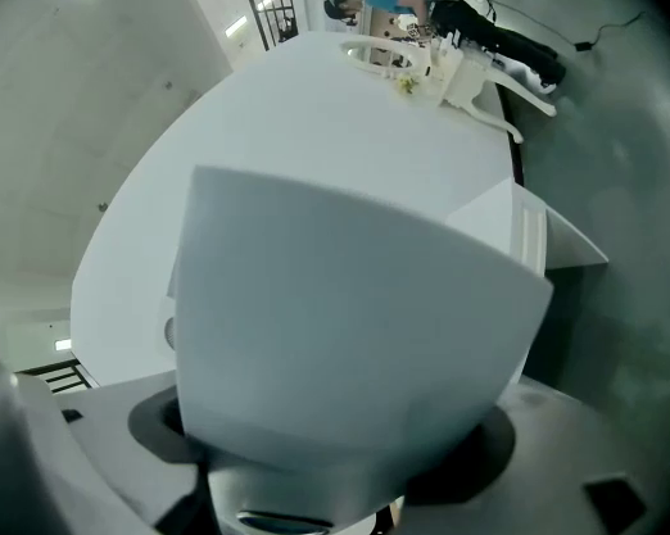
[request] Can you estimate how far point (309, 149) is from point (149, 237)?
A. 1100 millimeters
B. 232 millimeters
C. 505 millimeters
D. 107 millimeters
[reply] A. 1100 millimeters
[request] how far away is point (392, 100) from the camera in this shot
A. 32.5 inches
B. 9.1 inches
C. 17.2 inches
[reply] A. 32.5 inches
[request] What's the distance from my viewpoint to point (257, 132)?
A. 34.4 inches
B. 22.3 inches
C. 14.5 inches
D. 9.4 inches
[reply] A. 34.4 inches
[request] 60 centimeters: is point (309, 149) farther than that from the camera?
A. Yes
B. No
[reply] A. Yes
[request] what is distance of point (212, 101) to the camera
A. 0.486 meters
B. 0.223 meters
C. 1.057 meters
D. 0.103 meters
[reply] C. 1.057 meters
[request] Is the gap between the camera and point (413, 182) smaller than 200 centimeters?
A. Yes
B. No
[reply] A. Yes
